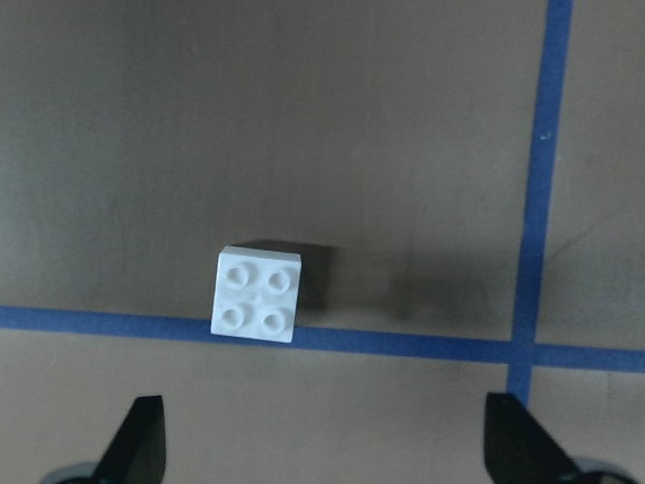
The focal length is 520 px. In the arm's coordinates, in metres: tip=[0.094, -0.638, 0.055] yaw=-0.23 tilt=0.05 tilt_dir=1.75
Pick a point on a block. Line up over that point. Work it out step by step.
Block: at (256, 281)
Spot straight below the gripper: (319, 340)
Gap right in the picture ≈ -0.024 m
Gap up in the picture ≈ 0.029 m
Picture right, in the arm's axes = (cos(yaw), sin(yaw)) = (cos(-0.23), sin(-0.23)) = (0.974, -0.228)
Picture up, in the arm's axes = (-sin(yaw), cos(yaw)) = (0.228, 0.974)
Move = gap right × picture right + gap up × picture up = -0.024 × (0.974, -0.228) + 0.029 × (0.228, 0.974) = (-0.017, 0.034) m
New position = tip + move = (0.094, -0.638) + (-0.017, 0.034) = (0.077, -0.604) m
Length of the move = √((-0.017)² + 0.034²) = 0.038 m
Lined up before the move (within 0.02 m)? 0.038 ≥ 0.02, so no
